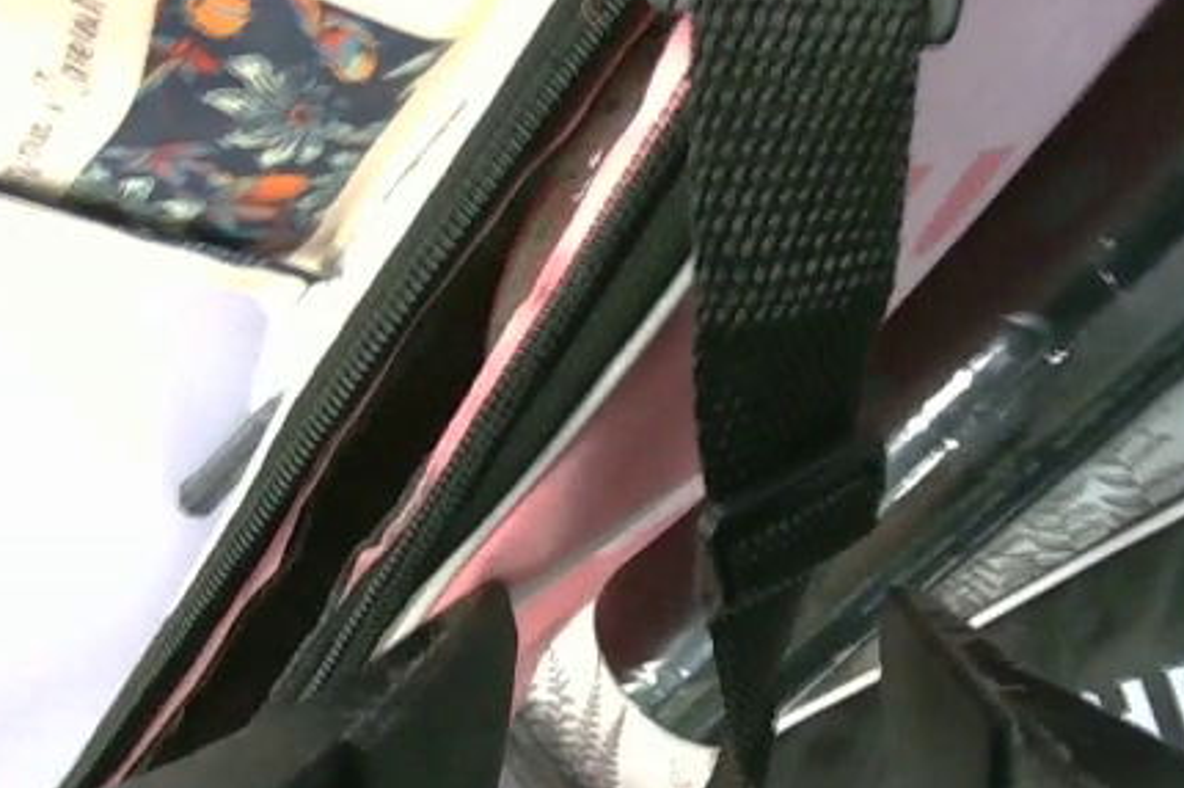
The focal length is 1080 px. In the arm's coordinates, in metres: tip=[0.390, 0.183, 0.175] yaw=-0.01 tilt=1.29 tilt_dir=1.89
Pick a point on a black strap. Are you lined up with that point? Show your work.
Black strap: pixel (791, 106)
Going straight down, the gripper lands at: (1179, 673)
Offset right in the picture ≈ 0.058 m, ignoring height (the point only appears left of the landing spot because of the viewpoint)
Offset up in the picture ≈ 0.033 m
Picture right, in the arm's axes = (cos(yaw), sin(yaw)) = (cos(-0.01), sin(-0.01)) = (1.000, -0.010)
Picture up, in the arm's axes = (-sin(yaw), cos(yaw)) = (0.010, 1.000)
Move = offset right · picture right + offset up · picture up = 0.058 · (1.000, -0.010) + 0.033 · (0.010, 1.000) = (0.058, 0.032) m
Target = tip + move = (0.390, 0.183) + (0.058, 0.032) = (0.448, 0.215) m
Distance to move = √(0.058² + 0.032²) = 0.066 m
Lined up (within 0.02 m)? 0.066 ≥ 0.02, so no
